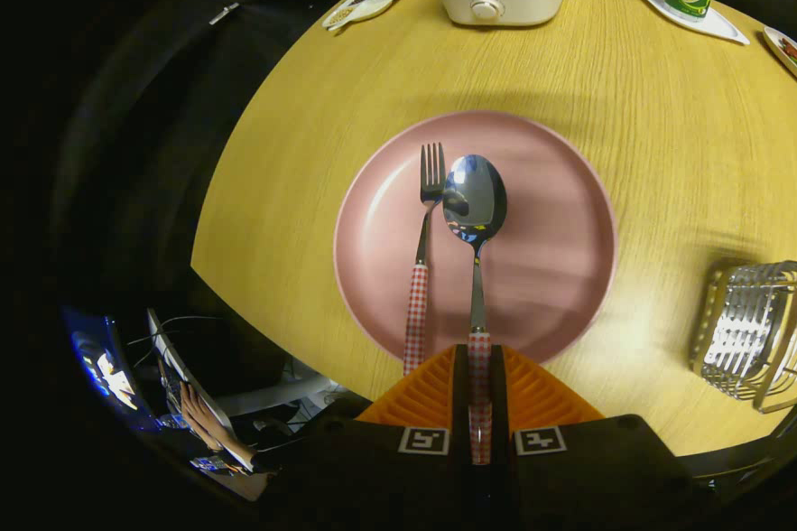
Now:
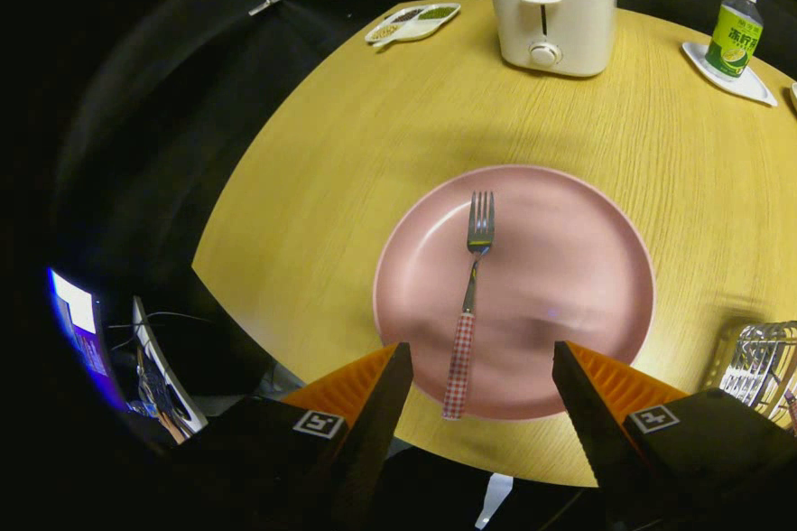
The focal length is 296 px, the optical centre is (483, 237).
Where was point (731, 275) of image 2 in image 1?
[714, 211]
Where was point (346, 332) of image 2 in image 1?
[323, 301]
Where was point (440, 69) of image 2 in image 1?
[393, 39]
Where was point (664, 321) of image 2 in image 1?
[639, 263]
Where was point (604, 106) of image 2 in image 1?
[555, 49]
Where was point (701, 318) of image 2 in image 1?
[683, 258]
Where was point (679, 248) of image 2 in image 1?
[647, 182]
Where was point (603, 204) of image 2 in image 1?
[552, 140]
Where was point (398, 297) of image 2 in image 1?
[358, 256]
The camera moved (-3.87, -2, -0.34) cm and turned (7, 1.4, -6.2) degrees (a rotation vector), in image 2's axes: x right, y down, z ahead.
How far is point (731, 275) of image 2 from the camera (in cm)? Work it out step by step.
Same point in image 1: (714, 211)
Lens distortion: too large to triangulate
Depth by eye ≈ 18.8 cm
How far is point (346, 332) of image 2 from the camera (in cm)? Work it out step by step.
Same point in image 1: (323, 301)
Lens distortion: too large to triangulate
Depth by eye ≈ 22.4 cm
